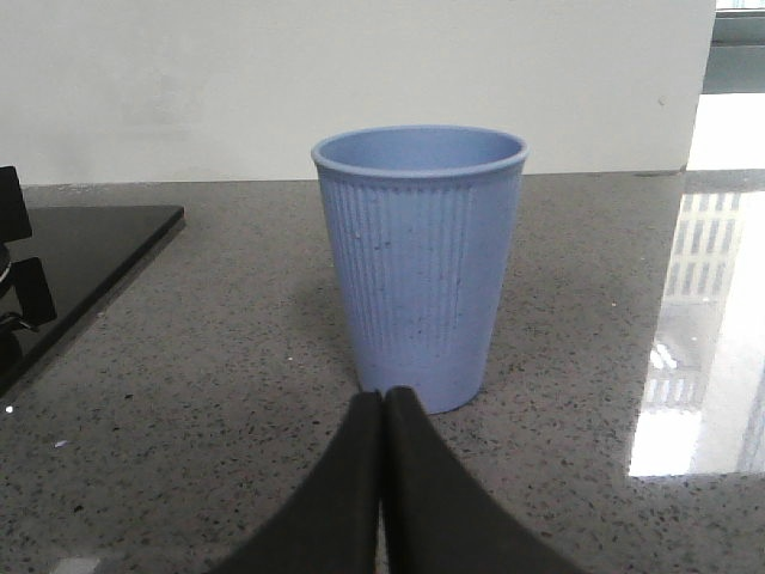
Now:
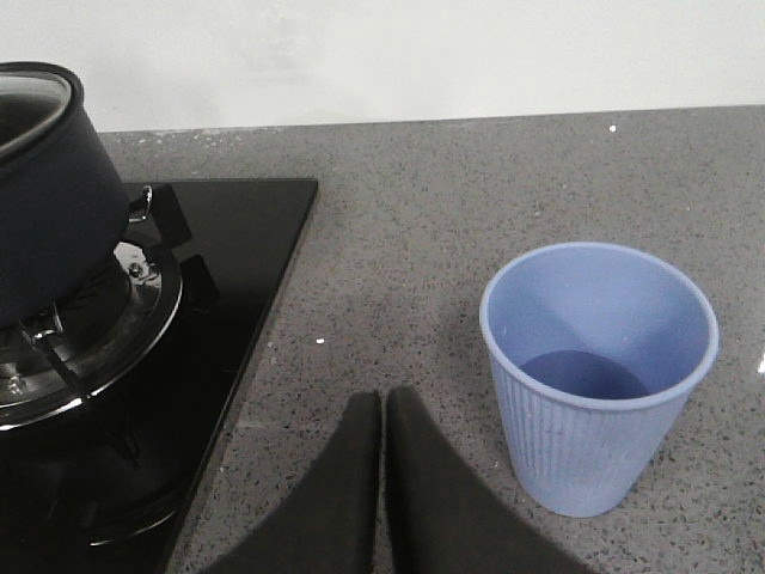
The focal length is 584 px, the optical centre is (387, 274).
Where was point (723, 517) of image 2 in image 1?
[574, 405]
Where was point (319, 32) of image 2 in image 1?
[198, 88]
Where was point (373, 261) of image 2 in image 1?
[231, 258]
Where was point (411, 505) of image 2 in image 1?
on the gripper
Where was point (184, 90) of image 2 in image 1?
[55, 142]
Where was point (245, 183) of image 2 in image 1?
[105, 209]
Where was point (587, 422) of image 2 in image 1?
[409, 204]
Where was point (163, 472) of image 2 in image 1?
out of view
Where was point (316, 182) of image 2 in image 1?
[181, 208]
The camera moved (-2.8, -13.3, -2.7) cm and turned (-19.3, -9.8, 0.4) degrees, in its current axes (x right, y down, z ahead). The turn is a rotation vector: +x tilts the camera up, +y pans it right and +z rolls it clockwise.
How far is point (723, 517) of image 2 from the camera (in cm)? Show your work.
In image 1: (574, 405)
Lens distortion: small
Without the rotation = (574, 405) rotated by (19.3, 9.8, -0.4) degrees = (688, 206)
Parallax in y = 206 - 517 = -311 px
Pixels from centre = 206 - 274 = -68 px
Depth = (focal length · move down - pixels from centre · move ahead) / parallax = (584 · (-13.3) - (-68) · (-2.7)) / (-311) = (-7767.2 - 183.6) / (-311) = -7950.8 / (-311) = 25.6 cm
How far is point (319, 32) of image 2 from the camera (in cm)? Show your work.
In image 1: (198, 88)
Lens distortion: small
Without the rotation = (198, 88) rotated by (19.3, 9.8, -0.4) degrees = (278, -149)
Parallax in y = -149 - 32 = -181 px
Pixels from centre = -149 - 274 = -423 px
Depth = (focal length · move down - pixels from centre · move ahead) / parallax = (584 · (-13.3) - (-423) · (-2.7)) / (-181) = (-7767.2 - 1142.1) / (-181) = -8909.3 / (-181) = 49.2 cm
